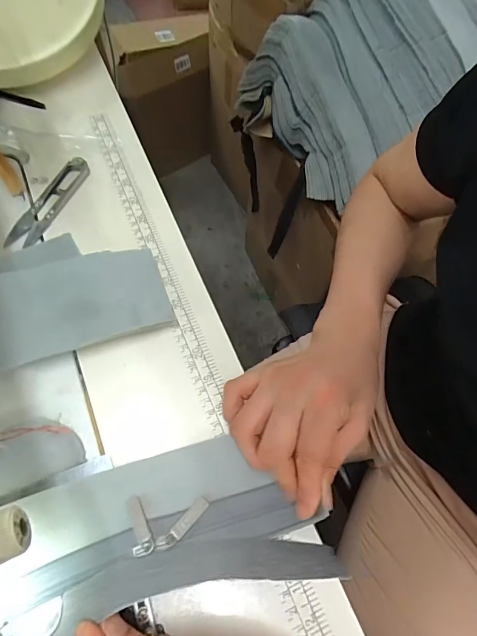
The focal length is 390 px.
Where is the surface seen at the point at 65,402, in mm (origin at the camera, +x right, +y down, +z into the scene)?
(-134, 65, 307)

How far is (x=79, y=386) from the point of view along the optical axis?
0.313 metres

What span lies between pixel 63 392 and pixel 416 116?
614mm

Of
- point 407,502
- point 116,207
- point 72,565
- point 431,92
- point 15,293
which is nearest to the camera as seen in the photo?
point 72,565

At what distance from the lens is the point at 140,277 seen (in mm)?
345

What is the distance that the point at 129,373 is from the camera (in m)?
0.322

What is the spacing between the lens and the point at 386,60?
619 millimetres

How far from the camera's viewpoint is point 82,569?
24.8cm

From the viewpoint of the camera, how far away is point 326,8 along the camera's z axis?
27.38 inches

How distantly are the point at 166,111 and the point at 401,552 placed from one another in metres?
1.139

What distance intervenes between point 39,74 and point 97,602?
50.1cm

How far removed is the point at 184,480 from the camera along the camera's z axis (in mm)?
281

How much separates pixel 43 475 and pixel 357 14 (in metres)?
0.788

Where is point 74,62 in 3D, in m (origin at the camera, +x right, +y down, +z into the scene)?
(-0.186, -0.290, 0.459)

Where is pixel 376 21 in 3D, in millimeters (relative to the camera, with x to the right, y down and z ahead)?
(216, -461, 608)

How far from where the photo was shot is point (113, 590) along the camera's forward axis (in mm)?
229

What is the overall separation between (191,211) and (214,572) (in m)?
1.079

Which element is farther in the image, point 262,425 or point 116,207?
point 116,207

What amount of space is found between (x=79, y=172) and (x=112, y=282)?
147 mm

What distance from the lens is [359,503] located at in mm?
486

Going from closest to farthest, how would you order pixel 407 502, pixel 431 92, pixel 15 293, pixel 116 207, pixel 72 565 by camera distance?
pixel 72 565 < pixel 15 293 < pixel 116 207 < pixel 407 502 < pixel 431 92

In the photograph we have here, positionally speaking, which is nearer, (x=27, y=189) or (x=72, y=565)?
(x=72, y=565)

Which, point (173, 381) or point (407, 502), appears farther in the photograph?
point (407, 502)
